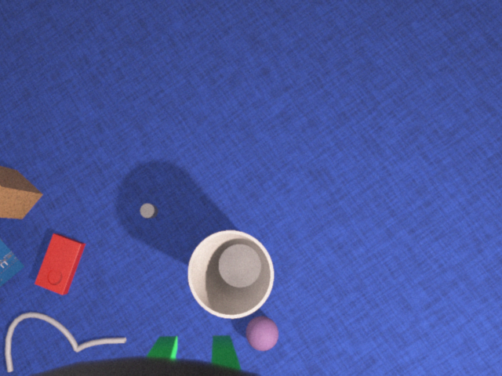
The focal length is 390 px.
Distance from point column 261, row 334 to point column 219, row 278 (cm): 8.4
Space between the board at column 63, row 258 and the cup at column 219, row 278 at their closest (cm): 18.2
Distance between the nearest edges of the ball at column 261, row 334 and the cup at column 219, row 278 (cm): 3.2
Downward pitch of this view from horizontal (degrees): 82
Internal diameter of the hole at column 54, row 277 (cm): 2.2
